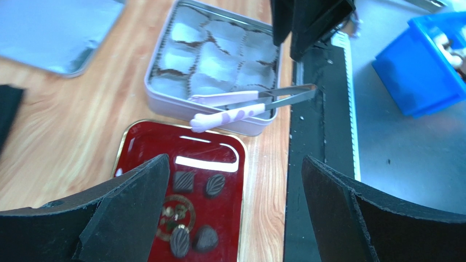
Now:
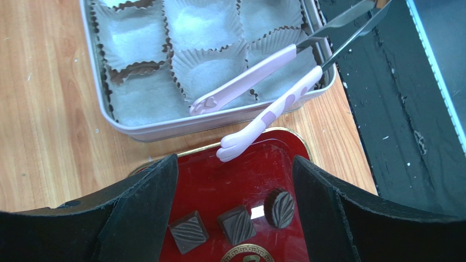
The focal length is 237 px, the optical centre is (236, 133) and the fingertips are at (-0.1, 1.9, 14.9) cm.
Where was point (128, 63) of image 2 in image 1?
[168, 68]
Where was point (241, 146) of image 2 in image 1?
[205, 123]
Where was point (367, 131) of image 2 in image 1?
[294, 170]
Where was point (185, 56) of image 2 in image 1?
[199, 77]
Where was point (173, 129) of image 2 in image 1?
[175, 106]
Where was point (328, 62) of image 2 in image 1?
[270, 104]
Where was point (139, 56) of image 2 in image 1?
[175, 68]
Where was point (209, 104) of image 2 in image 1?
[200, 102]
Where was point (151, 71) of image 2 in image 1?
[178, 76]
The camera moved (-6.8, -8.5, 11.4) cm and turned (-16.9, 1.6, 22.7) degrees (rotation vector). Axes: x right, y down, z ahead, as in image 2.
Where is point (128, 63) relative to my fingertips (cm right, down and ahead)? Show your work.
In image 1: (168, 68)
Lens distortion: small
Without the rotation = (168, 68) rotated by (16.9, -1.6, -22.7) degrees = (115, 24)
Parallax in y = 24 - 63 = -39 px
Pixels from centre = 24 - 133 = -109 px
Depth = (focal length * move down - pixels from centre * move ahead) / parallax = (237 * (-8.5) - (-109) * 11.4) / (-39) = (-2014.5 - (-1242.6)) / (-39) = -771.9 / (-39) = 19.8 cm
Right of the camera = (x - centre x) * depth / focal length = (128 - 236) * 19.8 / 237 = -9.0 cm
Down from the camera = (y - centre y) * depth / focal length = (63 - 133) * 19.8 / 237 = -5.8 cm
From the fingertips = (right, down, depth) - fingertips = (-9.0, -5.8, 19.8) - (-0.1, 1.9, 14.9) = (-8.9, -7.7, 4.9) cm
If I closed now, would that point be between the fingertips? no
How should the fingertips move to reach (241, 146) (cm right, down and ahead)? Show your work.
In image 1: (205, 123)
Lens distortion: small
Without the rotation = (205, 123) rotated by (16.9, -1.6, -22.7) degrees = (181, 67)
Parallax in y = 67 - 146 = -79 px
Pixels from centre = 67 - 133 = -66 px
Depth = (focal length * move down - pixels from centre * move ahead) / parallax = (237 * (-8.5) - (-66) * 11.4) / (-79) = (-2014.5 - (-752.4)) / (-79) = -1262.1 / (-79) = 16.0 cm
Right of the camera = (x - centre x) * depth / focal length = (241 - 236) * 16.0 / 237 = 0.3 cm
Down from the camera = (y - centre y) * depth / focal length = (146 - 133) * 16.0 / 237 = 0.9 cm
From the fingertips = (right, down, depth) - fingertips = (0.3, 0.9, 16.0) - (-0.1, 1.9, 14.9) = (0.4, -1.0, 1.1) cm
If I closed now, would that point be between the fingertips? maybe
